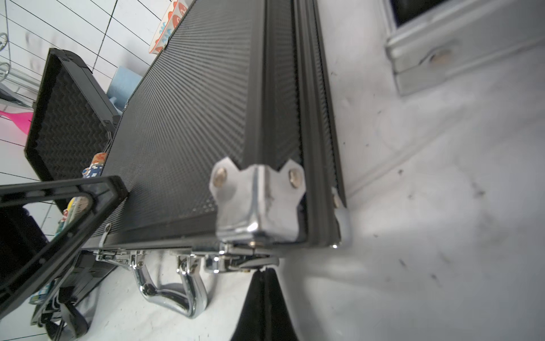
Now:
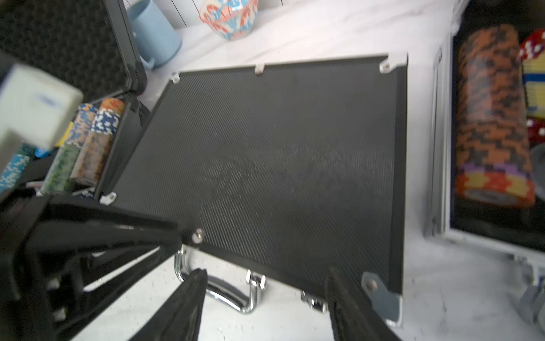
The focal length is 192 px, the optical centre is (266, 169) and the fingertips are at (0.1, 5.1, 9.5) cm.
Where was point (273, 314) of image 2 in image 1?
[227, 309]
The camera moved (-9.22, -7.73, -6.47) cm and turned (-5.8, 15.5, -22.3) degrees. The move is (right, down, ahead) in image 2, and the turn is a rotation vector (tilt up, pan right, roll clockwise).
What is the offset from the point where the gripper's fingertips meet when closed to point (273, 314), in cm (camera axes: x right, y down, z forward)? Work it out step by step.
In image 1: (227, 309)
Lens distortion: small
Corrected for the turn = (227, 309) rotated by (5.8, -15.5, 22.3) degrees = (122, 261)
Disparity in x = 122 - 273 = -151 px
Pixels from centre = 122 - 266 = -144 px
Depth = (focal length × move right - pixels from centre × move ahead) / disparity = (192 × (-9.22) - (-144) × (-6.47)) / (-151) = (-1770.24 - 931.68) / (-151) = -2701.92 / (-151) = 17.9 cm
Right of the camera ≈ 0.7 cm
Down from the camera ≈ 12.6 cm
From the fingertips = (right, down, depth) - fingertips = (0.7, 12.6, 17.9) - (0.1, 5.1, 9.5) = (0.6, 7.5, 8.4) cm
Would closing now pinch that exact spot? no
